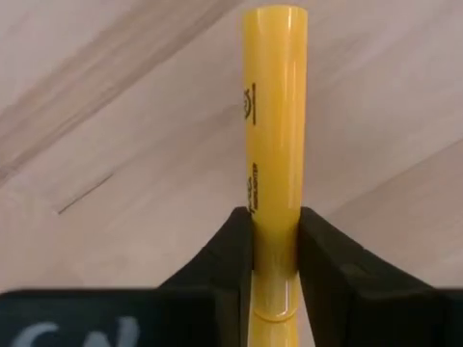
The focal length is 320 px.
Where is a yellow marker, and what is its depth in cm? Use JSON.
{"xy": [273, 23], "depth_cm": 7.7}
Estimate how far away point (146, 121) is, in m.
0.128
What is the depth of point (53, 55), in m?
0.121
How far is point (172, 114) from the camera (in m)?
0.127
